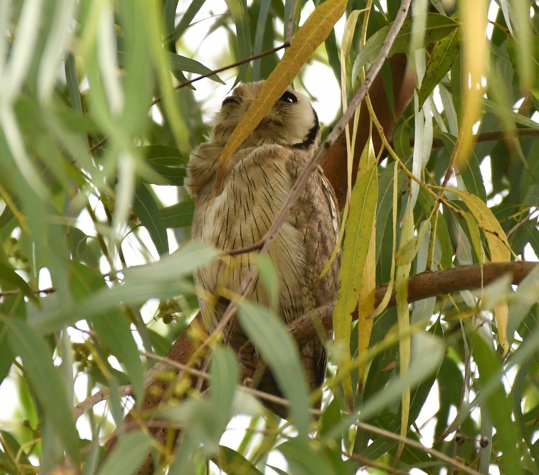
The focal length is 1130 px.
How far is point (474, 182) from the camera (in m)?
0.732
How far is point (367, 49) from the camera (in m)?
0.636
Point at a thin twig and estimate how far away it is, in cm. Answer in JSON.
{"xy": [207, 76], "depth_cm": 66.2}
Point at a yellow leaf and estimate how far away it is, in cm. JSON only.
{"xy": [404, 318], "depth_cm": 60.4}
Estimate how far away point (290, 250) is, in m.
0.851
